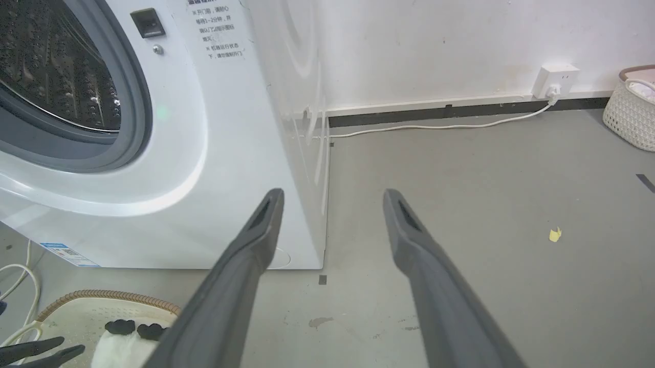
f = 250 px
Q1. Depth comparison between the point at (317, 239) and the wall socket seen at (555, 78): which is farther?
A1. The farther one is the wall socket seen at (555, 78).

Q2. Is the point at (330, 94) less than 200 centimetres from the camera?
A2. Yes

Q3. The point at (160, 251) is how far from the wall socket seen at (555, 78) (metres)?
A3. Looks like 1.098 metres.

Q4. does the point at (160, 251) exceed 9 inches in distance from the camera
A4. Yes

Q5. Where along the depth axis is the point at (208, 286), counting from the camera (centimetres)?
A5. Close to 6.8 centimetres.

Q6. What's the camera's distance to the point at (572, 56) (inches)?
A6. Somewhere near 26.5 inches.

